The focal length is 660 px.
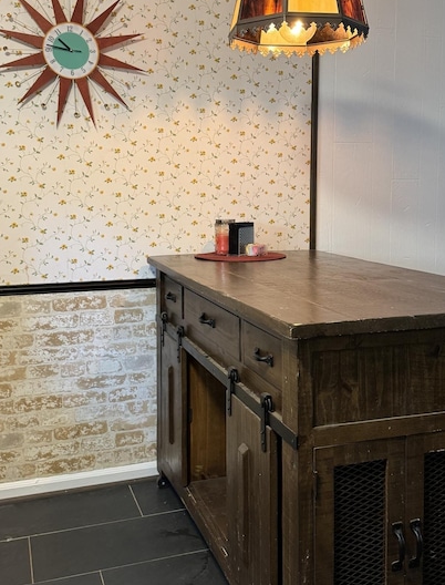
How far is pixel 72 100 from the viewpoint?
2.66 metres

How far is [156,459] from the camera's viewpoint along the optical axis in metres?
2.95

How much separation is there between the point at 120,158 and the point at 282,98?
2.57 ft

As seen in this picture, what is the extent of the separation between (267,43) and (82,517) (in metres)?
1.86

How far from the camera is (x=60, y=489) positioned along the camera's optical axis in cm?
283

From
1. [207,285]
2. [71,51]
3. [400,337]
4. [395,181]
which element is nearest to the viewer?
[400,337]

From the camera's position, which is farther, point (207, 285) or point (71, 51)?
point (71, 51)

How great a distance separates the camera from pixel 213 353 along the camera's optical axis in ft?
6.73

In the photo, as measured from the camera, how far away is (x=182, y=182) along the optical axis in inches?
112

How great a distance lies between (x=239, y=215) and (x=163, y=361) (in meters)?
0.74

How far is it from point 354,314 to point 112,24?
71.6 inches

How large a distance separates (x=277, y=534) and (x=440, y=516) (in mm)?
385

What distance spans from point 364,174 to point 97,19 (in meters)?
1.38

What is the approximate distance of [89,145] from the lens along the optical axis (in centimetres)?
271

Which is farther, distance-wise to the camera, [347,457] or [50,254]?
[50,254]

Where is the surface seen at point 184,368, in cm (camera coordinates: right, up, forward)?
(-13, -27, 239)

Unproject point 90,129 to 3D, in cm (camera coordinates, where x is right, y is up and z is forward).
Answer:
(-54, 67, 270)

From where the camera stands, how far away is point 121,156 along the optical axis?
2.75 meters

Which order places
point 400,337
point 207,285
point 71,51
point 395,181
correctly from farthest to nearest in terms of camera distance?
point 395,181 → point 71,51 → point 207,285 → point 400,337

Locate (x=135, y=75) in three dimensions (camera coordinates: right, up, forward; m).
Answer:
(-0.36, 0.90, 2.73)

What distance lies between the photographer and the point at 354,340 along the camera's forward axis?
4.69 ft

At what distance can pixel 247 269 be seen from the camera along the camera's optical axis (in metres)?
2.30

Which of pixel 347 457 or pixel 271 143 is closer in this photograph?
pixel 347 457
